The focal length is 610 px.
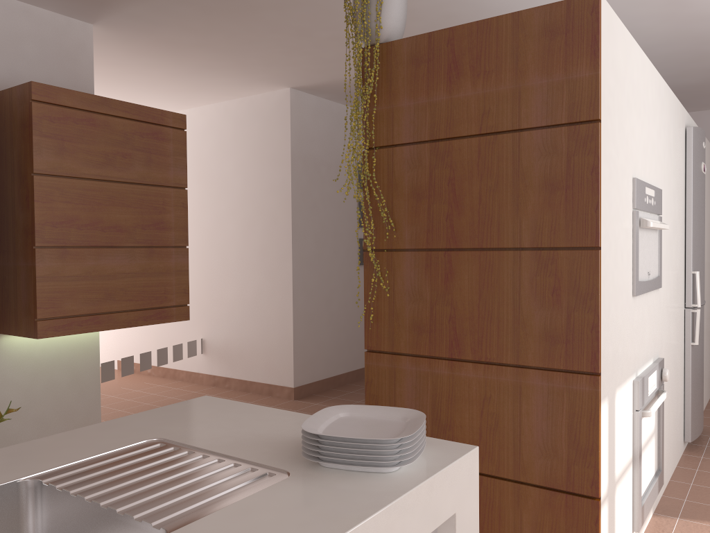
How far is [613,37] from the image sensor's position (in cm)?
207

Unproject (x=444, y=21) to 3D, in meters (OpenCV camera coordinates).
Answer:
(0.51, -1.39, 3.50)

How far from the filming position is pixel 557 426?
2.03m

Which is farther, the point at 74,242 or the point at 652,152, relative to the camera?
the point at 74,242

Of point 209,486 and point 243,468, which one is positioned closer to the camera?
point 209,486

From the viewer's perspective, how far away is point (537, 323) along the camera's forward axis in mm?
2059

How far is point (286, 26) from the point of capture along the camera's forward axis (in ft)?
11.7

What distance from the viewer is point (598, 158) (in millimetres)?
1931

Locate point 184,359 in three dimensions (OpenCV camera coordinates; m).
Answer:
(-1.58, 0.87, 5.71)

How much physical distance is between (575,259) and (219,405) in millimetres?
1191

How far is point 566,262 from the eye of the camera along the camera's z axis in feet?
6.56

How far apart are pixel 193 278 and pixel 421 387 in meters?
3.74

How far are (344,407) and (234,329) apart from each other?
415cm

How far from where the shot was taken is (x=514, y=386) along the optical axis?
2.11 meters

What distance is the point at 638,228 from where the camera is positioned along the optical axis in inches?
95.1

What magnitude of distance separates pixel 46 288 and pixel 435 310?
187 cm

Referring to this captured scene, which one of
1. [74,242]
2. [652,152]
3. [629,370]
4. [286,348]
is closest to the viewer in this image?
[629,370]

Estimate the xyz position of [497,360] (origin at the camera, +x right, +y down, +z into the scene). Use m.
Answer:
(0.50, 0.33, 2.14)

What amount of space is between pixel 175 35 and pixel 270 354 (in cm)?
257

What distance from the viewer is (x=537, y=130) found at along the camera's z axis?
2041 mm

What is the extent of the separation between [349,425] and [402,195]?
1.28 m

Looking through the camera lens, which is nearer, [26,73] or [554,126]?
[554,126]

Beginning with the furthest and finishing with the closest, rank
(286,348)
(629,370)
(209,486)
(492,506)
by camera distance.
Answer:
(286,348)
(629,370)
(492,506)
(209,486)
